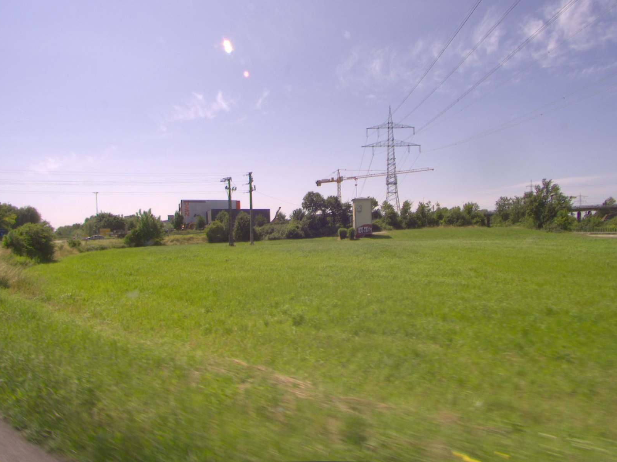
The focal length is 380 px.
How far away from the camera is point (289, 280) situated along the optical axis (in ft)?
64.6

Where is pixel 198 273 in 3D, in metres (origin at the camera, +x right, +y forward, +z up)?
(-7.16, 25.03, -2.70)

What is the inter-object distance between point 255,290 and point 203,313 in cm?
385

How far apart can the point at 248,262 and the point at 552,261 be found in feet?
78.1

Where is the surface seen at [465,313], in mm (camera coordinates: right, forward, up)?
(4704, 11122, -2390)

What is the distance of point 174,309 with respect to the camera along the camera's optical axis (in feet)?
42.9

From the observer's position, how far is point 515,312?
11.2 metres

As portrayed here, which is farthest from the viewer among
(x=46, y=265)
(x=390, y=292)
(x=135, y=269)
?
(x=46, y=265)

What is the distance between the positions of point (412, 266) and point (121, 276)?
18.9 meters

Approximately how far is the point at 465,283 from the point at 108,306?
14763 mm

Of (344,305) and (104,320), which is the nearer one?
(104,320)

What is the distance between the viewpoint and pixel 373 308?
1185 centimetres

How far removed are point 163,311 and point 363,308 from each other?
6.91 m

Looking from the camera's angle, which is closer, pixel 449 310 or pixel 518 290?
pixel 449 310

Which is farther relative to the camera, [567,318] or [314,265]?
[314,265]

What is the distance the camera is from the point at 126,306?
14113 millimetres

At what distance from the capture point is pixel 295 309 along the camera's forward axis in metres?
12.7

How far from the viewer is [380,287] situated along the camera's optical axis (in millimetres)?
16859

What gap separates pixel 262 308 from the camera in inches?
521

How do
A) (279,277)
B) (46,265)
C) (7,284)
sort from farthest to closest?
(46,265)
(279,277)
(7,284)

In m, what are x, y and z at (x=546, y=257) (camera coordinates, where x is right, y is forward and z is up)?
(18.81, 29.20, -2.02)

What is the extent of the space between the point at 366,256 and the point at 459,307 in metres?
22.4

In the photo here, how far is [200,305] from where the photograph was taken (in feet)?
47.1
